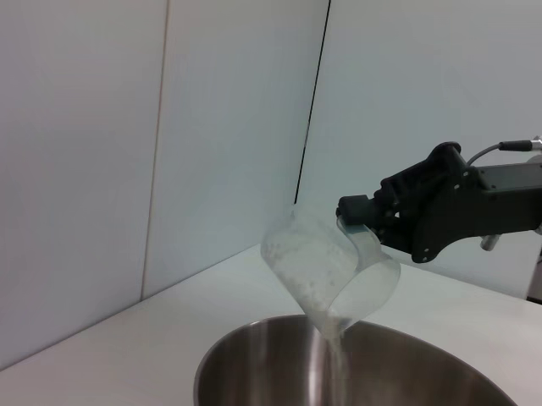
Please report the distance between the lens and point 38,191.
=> approximately 440 mm
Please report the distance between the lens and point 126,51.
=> approximately 486 mm
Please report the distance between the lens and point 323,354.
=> approximately 427 mm
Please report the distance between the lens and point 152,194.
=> approximately 574 mm
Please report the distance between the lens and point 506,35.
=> approximately 737 mm
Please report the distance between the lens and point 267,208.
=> approximately 848 mm
